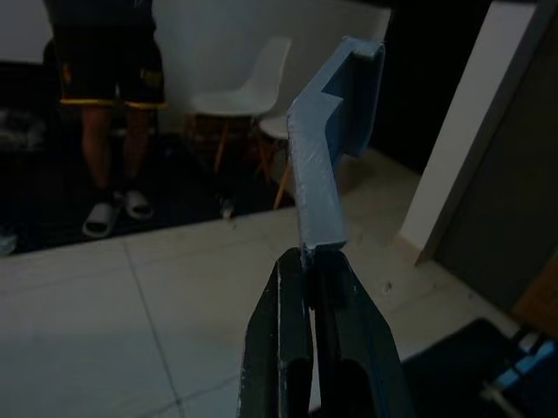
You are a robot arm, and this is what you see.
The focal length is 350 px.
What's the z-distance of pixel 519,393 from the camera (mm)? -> ~1011 millimeters
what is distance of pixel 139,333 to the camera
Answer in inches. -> ~39.7 inches
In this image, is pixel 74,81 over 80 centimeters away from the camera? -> Yes
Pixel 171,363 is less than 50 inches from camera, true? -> Yes
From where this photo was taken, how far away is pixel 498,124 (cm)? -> ~123.8 centimeters
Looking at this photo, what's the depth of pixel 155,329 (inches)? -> ~40.7 inches
